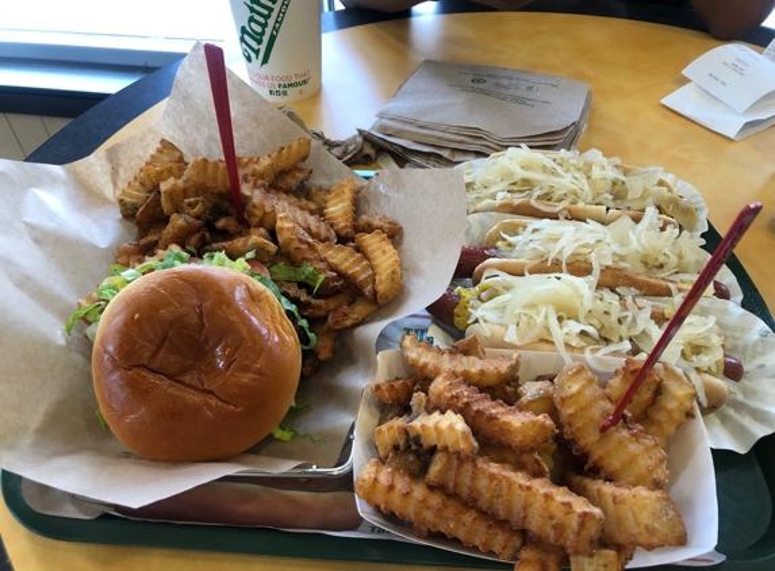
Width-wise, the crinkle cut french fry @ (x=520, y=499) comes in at 1.9 cm.
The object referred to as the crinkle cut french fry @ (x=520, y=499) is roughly 7.1 cm long.
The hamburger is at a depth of 34.1 cm.
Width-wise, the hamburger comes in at 9.4 cm.
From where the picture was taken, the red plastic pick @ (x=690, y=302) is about 28.9 cm away.
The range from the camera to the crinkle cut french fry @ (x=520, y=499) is 29.1 cm.
